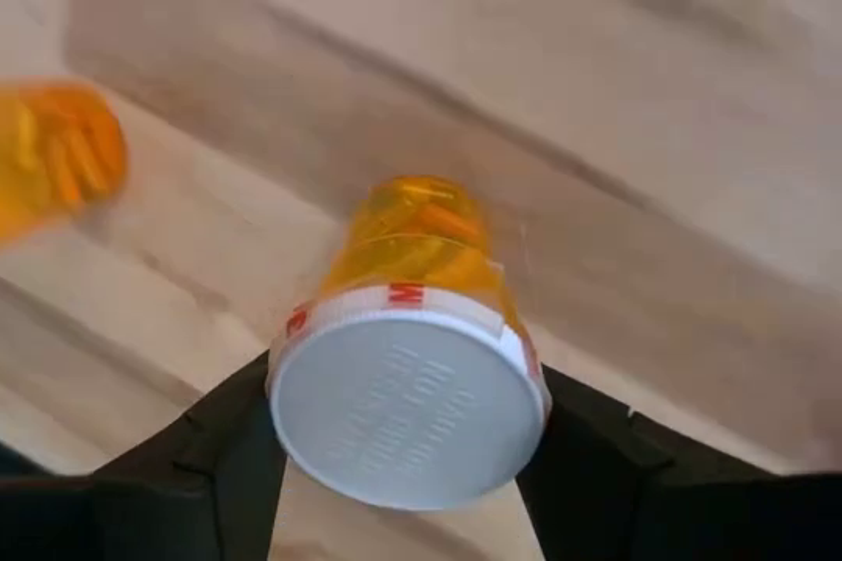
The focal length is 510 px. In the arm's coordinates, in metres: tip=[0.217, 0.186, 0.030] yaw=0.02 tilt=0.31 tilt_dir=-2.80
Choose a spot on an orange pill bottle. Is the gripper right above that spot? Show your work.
Orange pill bottle: at (409, 334)
Spot straight below the gripper: (399, 367)
Gap right in the image ≈ 0.007 m
Gap up in the image ≈ 0.026 m
Image right, in the arm's axes = (cos(yaw), sin(yaw)) = (cos(0.02), sin(0.02)) = (1.000, 0.020)
Image up, in the arm's axes = (-sin(yaw), cos(yaw)) = (-0.020, 1.000)
Move = gap right × image right + gap up × image up = 0.007 × (1.000, 0.020) + 0.026 × (-0.020, 1.000) = (0.006, 0.026) m
New position = tip + move = (0.217, 0.186) + (0.006, 0.026) = (0.223, 0.212) m
Length of the move = √(0.006² + 0.026²) = 0.027 m
Lined up (within 0.02 m)? 0.027 ≥ 0.02, so no
